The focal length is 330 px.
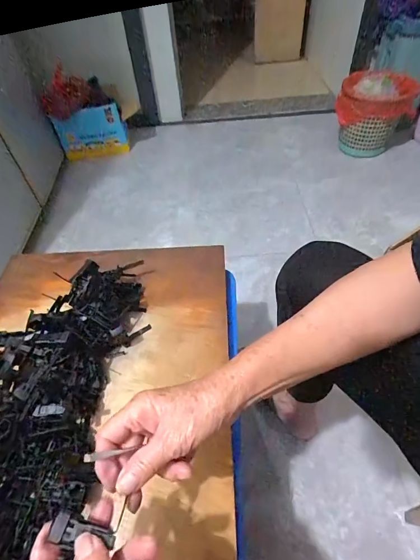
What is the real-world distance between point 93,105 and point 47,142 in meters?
0.22

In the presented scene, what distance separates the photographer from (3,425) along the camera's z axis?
37.6 cm

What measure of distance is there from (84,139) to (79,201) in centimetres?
26.2

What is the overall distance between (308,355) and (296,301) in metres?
0.14

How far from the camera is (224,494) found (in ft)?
1.19

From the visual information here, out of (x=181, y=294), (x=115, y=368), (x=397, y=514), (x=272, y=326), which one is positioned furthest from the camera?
(x=272, y=326)

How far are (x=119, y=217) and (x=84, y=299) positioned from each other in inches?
28.64

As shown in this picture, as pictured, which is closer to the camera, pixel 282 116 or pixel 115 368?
pixel 115 368

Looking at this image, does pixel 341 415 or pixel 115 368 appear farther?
pixel 341 415

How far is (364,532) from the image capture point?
57.9 cm

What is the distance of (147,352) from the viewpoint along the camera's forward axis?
18.79 inches

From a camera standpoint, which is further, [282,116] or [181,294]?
[282,116]

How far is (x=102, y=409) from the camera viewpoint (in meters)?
0.43

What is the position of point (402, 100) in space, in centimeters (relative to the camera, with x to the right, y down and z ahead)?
(63.1, -58.7, 108.5)

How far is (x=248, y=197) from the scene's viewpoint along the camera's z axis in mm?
1219

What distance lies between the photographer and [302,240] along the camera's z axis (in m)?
1.05

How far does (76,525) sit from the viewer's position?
0.24m

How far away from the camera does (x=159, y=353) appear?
476mm

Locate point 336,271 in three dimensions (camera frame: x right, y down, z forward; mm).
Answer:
(155, -11, 407)

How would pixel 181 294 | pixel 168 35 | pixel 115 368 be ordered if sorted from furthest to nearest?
pixel 168 35 → pixel 181 294 → pixel 115 368

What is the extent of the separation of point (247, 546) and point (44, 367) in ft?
1.59

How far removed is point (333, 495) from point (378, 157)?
117.3 cm

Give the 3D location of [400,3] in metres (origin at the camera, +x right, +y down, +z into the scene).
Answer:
(0.532, -0.774, 0.928)
